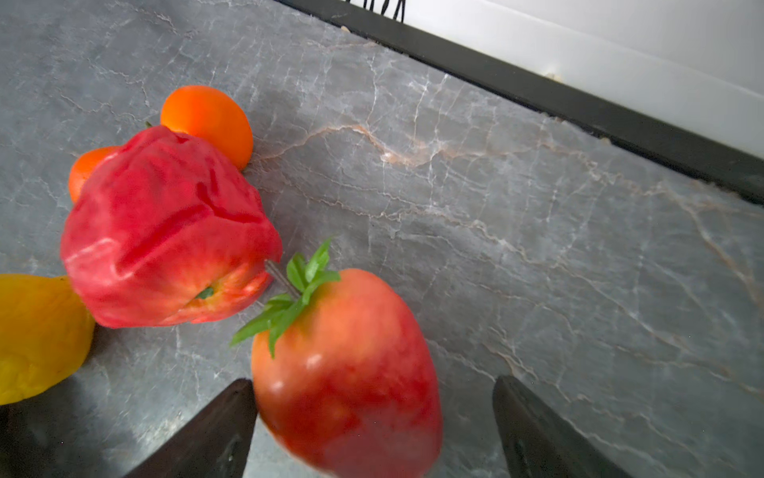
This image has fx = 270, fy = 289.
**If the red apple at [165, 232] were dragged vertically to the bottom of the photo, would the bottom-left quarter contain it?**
Yes

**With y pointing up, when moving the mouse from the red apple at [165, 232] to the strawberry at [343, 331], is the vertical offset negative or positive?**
Negative

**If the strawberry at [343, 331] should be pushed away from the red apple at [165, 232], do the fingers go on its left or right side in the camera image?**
Left

